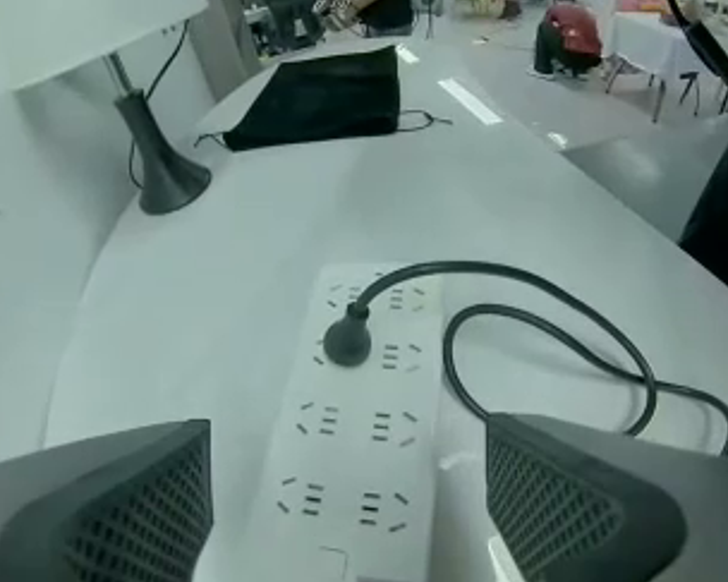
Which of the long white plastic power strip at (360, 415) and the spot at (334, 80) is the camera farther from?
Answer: It's the spot at (334, 80).
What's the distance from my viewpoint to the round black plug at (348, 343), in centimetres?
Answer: It's about 20.8 centimetres away.
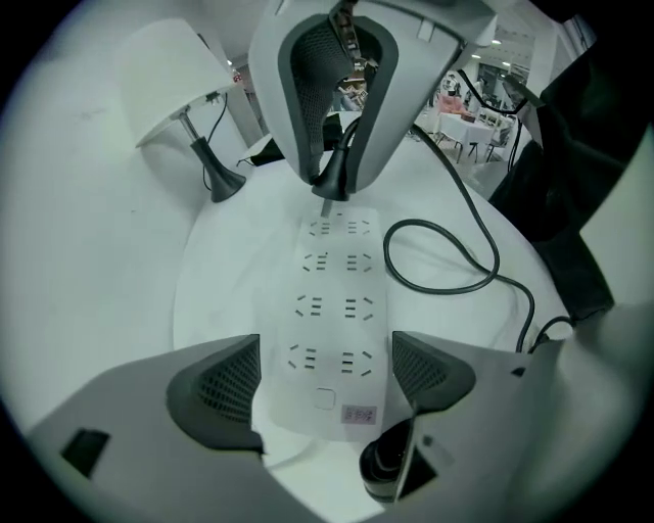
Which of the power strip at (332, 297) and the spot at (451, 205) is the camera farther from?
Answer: It's the spot at (451, 205).
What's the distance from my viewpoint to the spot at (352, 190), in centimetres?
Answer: It's about 8.8 centimetres away.
